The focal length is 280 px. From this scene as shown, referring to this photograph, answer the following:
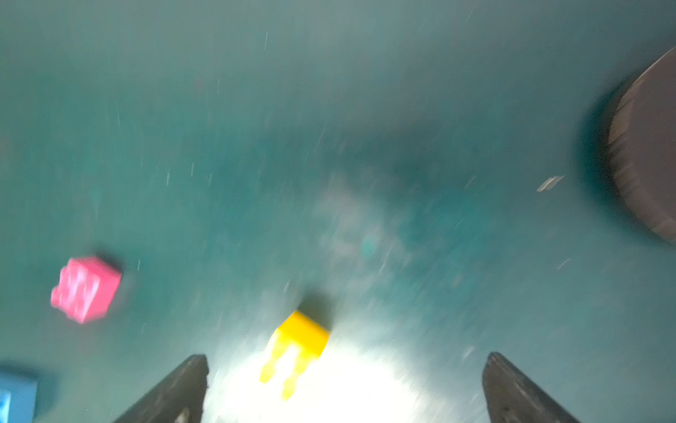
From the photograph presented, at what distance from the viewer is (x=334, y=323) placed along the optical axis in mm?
212

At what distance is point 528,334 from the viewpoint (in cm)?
19.2

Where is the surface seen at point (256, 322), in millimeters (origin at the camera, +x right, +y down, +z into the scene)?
(-64, 81, 221)

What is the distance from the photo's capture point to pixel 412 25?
216mm

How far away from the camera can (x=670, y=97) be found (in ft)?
0.556

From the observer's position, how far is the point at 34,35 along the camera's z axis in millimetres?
270

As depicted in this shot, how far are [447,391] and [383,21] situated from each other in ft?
0.854

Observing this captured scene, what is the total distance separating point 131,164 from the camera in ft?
0.806

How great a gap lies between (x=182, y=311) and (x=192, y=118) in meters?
0.151

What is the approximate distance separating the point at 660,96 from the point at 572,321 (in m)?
0.141

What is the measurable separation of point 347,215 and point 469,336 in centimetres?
11.7

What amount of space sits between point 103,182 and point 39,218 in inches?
2.84

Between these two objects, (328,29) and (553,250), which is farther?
(328,29)

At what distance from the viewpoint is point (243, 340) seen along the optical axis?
0.726 ft

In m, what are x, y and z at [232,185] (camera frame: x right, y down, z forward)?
(-0.087, -0.020, 0.230)

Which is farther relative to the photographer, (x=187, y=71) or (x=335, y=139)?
(x=187, y=71)

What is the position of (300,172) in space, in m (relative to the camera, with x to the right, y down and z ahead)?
(-0.029, -0.029, 0.222)

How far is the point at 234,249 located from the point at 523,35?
0.264 metres

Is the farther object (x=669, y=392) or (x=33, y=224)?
(x=33, y=224)

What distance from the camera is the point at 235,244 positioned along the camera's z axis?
8.94 inches

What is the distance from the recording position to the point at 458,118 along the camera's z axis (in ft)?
0.680
